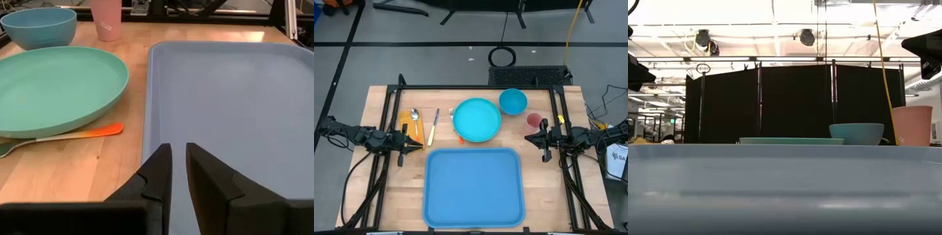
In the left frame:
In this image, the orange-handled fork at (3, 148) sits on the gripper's left.
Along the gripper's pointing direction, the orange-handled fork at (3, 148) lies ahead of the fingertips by 6.3 inches.
